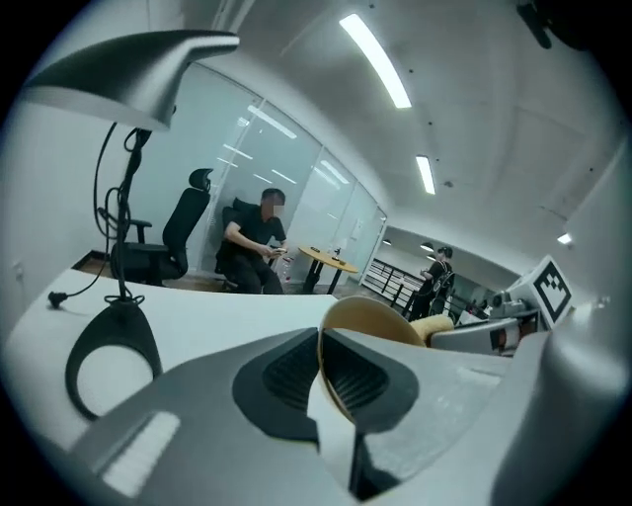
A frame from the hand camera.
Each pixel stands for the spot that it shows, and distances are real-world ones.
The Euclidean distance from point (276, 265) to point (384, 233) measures 3.4 metres.
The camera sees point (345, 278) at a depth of 3.7 metres.
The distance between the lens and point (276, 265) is 2.2 metres.
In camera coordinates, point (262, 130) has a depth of 1.5 metres.
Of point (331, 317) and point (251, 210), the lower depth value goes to point (331, 317).
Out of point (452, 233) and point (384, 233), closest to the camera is point (452, 233).
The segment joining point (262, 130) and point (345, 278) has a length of 3.4 metres.
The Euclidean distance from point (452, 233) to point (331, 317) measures 4.4 metres.
